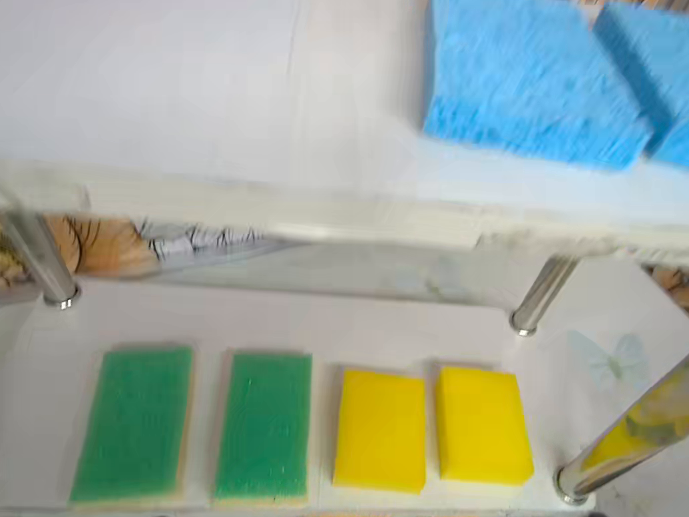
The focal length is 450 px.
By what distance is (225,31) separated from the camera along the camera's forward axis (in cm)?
19.0

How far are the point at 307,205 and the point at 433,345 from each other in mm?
337

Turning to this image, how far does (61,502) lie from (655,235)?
1.285 feet

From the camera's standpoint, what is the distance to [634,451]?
0.285 metres

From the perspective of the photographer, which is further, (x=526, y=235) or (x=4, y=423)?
(x=4, y=423)

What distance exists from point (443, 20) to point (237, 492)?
304 millimetres

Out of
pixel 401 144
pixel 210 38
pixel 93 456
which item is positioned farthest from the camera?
pixel 93 456

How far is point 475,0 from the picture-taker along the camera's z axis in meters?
0.209

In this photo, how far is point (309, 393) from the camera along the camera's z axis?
37.4 cm

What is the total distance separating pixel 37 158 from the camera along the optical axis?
0.419ft

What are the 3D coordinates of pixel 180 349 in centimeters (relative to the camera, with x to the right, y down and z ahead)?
(-13.9, 7.4, 39.5)

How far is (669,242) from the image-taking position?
139 millimetres

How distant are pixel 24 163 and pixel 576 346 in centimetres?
57.3

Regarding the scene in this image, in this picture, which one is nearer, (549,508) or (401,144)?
(401,144)

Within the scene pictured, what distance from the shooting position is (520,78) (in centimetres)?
16.1

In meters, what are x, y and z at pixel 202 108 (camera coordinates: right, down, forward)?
(-0.045, -0.044, 0.152)

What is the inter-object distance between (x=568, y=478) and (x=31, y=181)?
0.393 m

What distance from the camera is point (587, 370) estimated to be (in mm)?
516

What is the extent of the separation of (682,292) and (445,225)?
73.1 cm

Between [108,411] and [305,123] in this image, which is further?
[108,411]

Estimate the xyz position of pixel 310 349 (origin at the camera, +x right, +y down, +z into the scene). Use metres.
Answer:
(-0.031, 0.081, 0.426)

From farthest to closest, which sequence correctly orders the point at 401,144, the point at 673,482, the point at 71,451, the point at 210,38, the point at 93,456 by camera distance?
the point at 673,482, the point at 71,451, the point at 93,456, the point at 210,38, the point at 401,144

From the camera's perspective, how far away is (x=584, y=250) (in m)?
0.142
